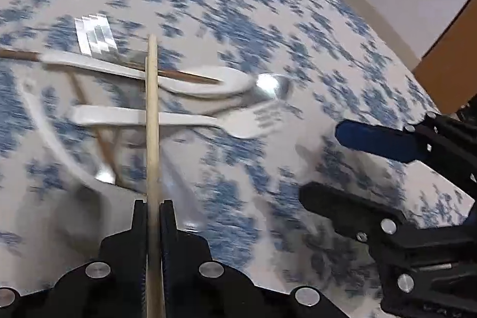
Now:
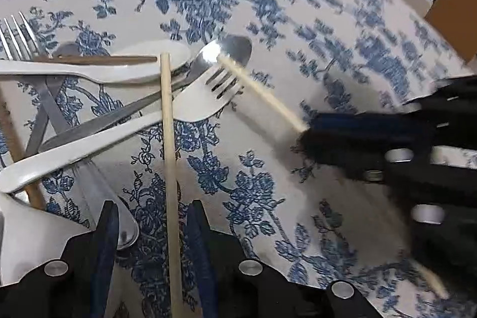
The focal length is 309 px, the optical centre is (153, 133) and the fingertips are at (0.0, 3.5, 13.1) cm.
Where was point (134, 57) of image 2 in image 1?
[201, 77]
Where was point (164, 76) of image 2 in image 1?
[224, 97]
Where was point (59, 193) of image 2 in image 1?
[139, 180]
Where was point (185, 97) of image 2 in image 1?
[241, 117]
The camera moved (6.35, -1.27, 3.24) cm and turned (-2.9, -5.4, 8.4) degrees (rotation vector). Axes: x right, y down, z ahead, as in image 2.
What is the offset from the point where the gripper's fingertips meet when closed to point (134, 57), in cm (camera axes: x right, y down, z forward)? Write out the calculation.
Same point in image 1: (201, 77)
Lens distortion: small
Without the rotation = (201, 77) rotated by (2.9, 5.4, -8.4) degrees = (222, 51)
Shift in x = 222 - 134 = 88 px
Pixels from centre = 222 - 153 = 69 px
Depth = (focal length * move right - pixels from centre * move ahead) / shift = (309 * 6.35 - 69 * 3.24) / 88 = (1962.15 - 223.56) / 88 = 1738.59 / 88 = 19.8 cm
Right of the camera ~ -1.3 cm
Down from the camera ~ -5.0 cm
Offset = (right, down, depth) - fingertips = (-1.3, -5.0, 19.8) - (0.0, 3.5, 13.1) = (-1.3, -8.5, 6.7) cm
Between the fingers? no
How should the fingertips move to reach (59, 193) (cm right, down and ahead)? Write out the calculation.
Same point in image 1: (139, 180)
Lens distortion: small
Without the rotation = (139, 180) rotated by (2.9, 5.4, -8.4) degrees = (174, 164)
Shift in x = 174 - 59 = 115 px
Pixels from centre = 174 - 153 = 21 px
Depth = (focal length * move right - pixels from centre * move ahead) / shift = (309 * 6.35 - 21 * 3.24) / 115 = (1962.15 - 68.04) / 115 = 1894.11 / 115 = 16.5 cm
Right of the camera ~ -5.3 cm
Down from the camera ~ 3.3 cm
Offset = (right, down, depth) - fingertips = (-5.3, 3.3, 16.5) - (0.0, 3.5, 13.1) = (-5.3, -0.2, 3.4) cm
Between the fingers? no
